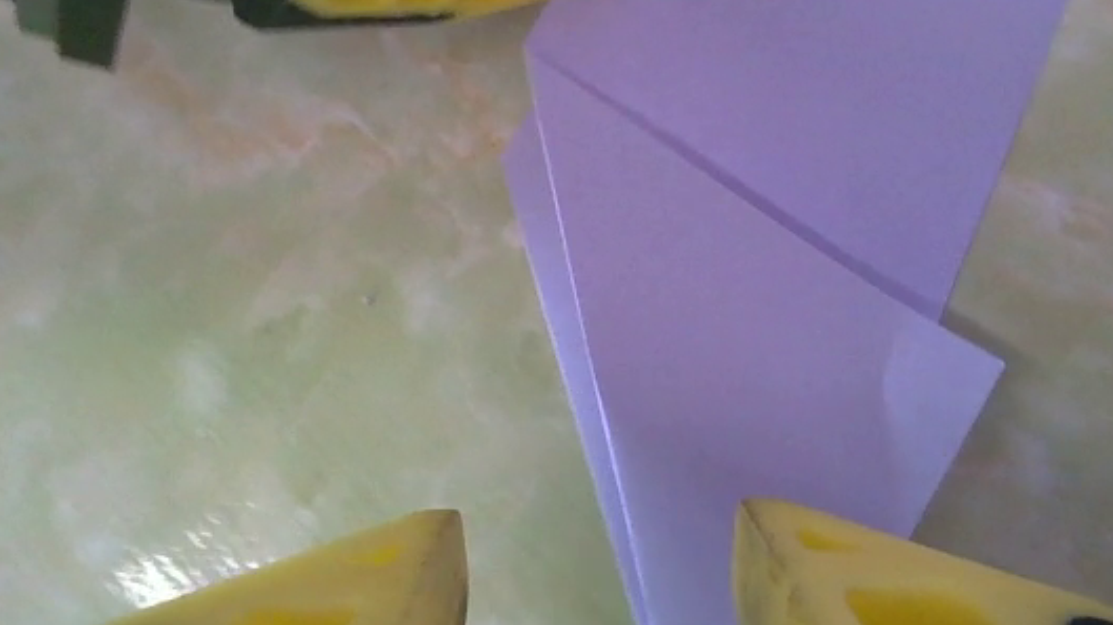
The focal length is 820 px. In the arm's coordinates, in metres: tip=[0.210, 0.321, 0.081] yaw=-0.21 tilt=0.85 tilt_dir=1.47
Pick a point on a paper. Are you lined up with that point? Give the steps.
Paper: pixel (787, 243)
Spot straight below the gripper: (641, 555)
Offset right in the picture ≈ 0.033 m
Offset up in the picture ≈ 0.057 m
Picture right, in the arm's axes = (cos(yaw), sin(yaw)) = (cos(-0.21), sin(-0.21)) = (0.978, -0.208)
Picture up, in the arm's axes = (-sin(yaw), cos(yaw)) = (0.208, 0.978)
Move = offset right × picture right + offset up × picture up = 0.033 × (0.978, -0.208) + 0.057 × (0.208, 0.978) = (0.044, 0.049) m
Target = tip + move = (0.210, 0.321) + (0.044, 0.049) = (0.254, 0.370) m
Distance to move = √(0.044² + 0.049²) = 0.066 m
Lined up (within 0.02 m)? 0.066 ≥ 0.02, so no
